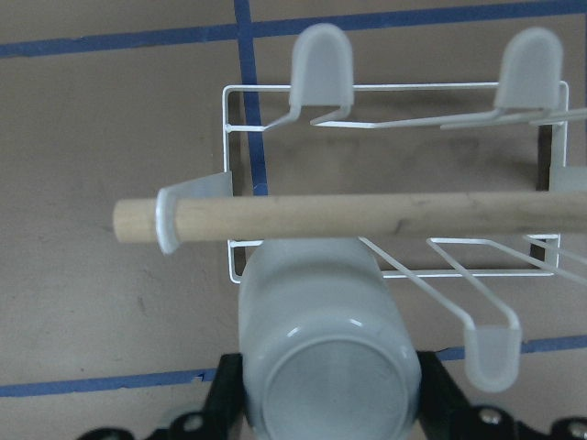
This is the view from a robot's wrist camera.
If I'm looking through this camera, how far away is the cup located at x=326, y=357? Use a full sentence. From where the picture was taken, the cup located at x=326, y=357 is about 131 mm away.
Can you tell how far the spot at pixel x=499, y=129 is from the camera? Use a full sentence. The scene depth at the spot at pixel x=499, y=129 is 294 mm.
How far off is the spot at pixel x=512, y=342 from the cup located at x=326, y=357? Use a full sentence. The segment joining the cup located at x=326, y=357 and the spot at pixel x=512, y=342 has a length of 70 mm.
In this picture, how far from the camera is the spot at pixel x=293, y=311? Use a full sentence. The spot at pixel x=293, y=311 sits 137 mm from the camera.
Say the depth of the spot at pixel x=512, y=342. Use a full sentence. The z-distance from the camera to the spot at pixel x=512, y=342 is 151 mm.
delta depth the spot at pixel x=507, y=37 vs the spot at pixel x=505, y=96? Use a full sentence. With the spot at pixel x=505, y=96 set to zero depth, the spot at pixel x=507, y=37 sits at 148 mm.
